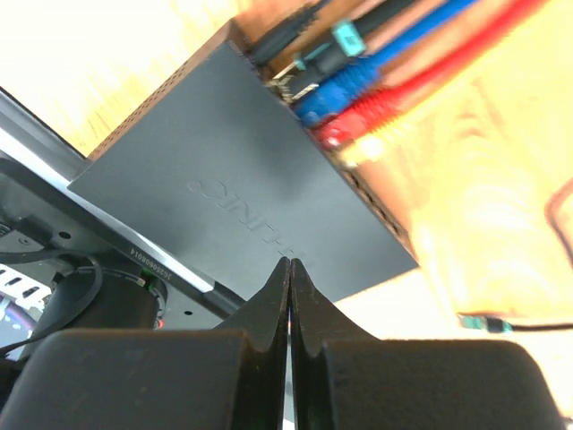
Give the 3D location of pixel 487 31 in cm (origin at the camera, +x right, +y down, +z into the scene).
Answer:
(7.4, -7.0, 13.0)

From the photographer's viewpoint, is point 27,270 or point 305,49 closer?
point 305,49

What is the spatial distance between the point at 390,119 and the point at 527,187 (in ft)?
0.35

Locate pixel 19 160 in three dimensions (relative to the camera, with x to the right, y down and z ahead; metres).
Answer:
(-0.138, -0.029, 0.175)

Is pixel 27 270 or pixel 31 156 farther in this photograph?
pixel 27 270

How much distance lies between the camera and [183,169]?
150 millimetres

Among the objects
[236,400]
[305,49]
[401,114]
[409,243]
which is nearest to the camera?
[236,400]

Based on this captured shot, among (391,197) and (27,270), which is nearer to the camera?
(391,197)

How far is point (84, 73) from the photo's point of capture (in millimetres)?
144

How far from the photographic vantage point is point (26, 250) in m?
0.21

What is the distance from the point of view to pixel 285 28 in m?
0.12

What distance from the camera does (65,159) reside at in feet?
0.57

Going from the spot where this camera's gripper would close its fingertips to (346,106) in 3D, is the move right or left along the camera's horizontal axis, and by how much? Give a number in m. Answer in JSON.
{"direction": "right", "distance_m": 0.023}

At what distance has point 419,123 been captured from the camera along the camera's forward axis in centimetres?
16.5

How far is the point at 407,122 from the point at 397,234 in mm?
65

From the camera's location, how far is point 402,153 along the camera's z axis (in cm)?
17.7

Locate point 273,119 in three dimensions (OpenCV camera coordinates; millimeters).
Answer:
(-7, -38, 134)

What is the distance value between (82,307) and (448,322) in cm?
28.0

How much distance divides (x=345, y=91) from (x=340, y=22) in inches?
1.03

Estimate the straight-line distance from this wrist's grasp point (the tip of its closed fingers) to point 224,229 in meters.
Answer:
0.05

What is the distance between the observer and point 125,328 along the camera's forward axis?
0.642ft

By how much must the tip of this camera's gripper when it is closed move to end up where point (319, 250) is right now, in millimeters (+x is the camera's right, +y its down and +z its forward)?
(15, -3, 40)

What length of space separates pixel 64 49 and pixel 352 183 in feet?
0.43

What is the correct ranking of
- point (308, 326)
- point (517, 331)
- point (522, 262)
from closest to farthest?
point (308, 326)
point (522, 262)
point (517, 331)

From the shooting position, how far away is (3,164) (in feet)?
0.56

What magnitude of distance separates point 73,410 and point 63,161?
0.598ft

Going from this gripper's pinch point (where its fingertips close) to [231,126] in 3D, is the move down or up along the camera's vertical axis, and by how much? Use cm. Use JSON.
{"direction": "up", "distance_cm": 5.6}
